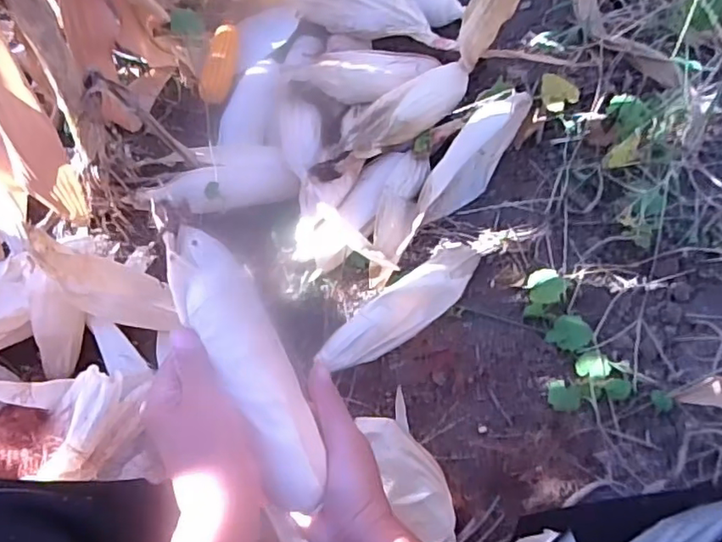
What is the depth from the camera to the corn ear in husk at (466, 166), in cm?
77.6
